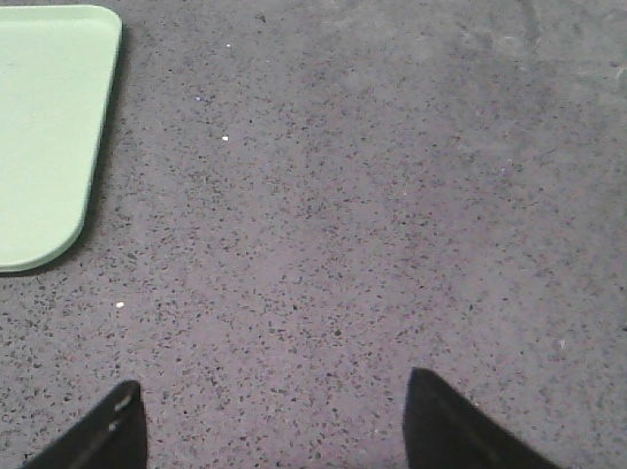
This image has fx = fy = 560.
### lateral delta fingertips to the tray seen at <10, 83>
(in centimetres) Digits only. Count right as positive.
-19.7

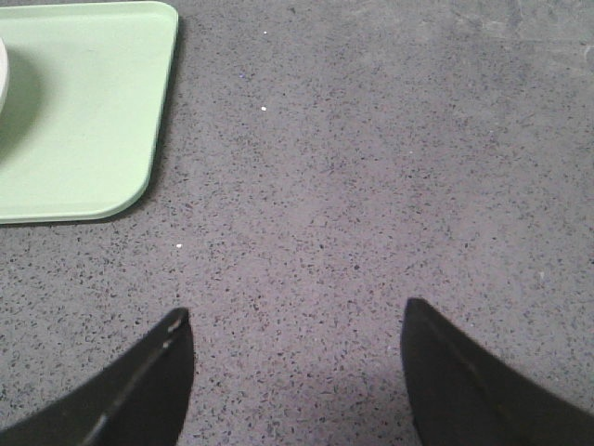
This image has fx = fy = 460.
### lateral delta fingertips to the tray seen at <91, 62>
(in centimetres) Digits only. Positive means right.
-19.0

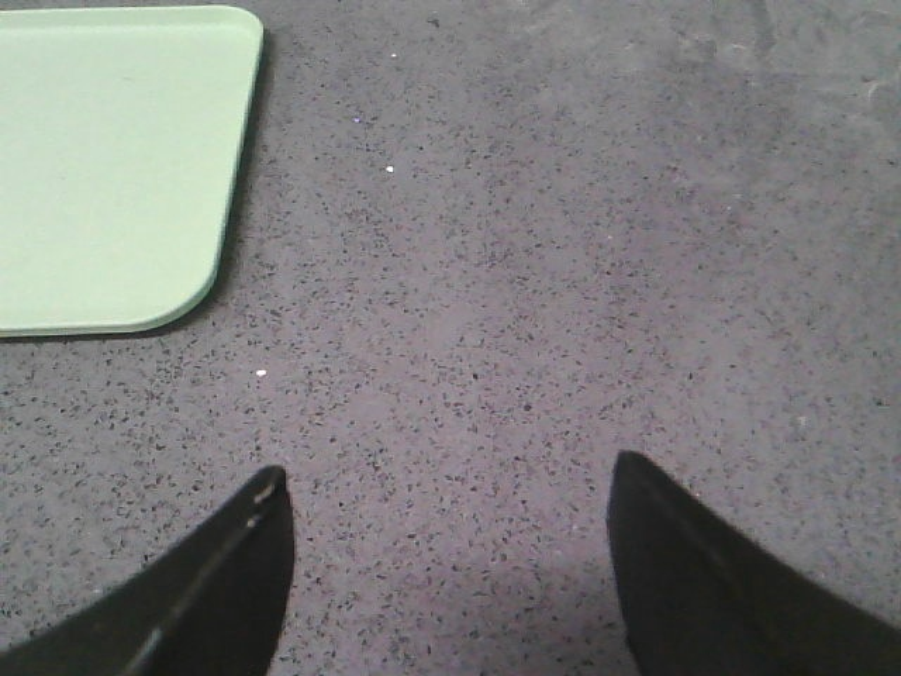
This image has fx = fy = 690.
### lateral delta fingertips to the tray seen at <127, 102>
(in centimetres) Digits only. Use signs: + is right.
-19.7

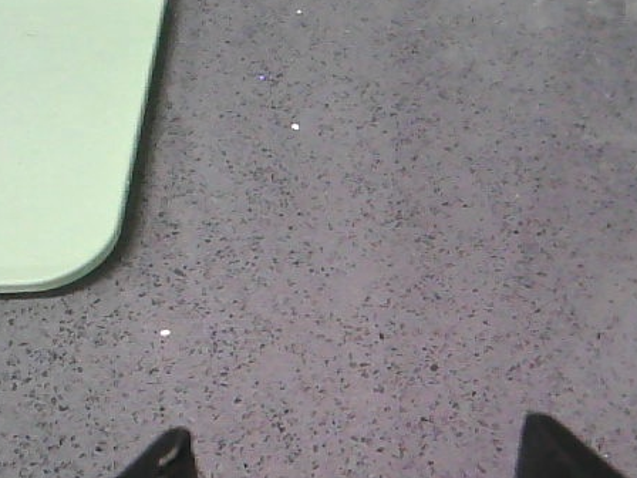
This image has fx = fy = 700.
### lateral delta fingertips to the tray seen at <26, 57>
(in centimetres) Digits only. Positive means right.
-20.0

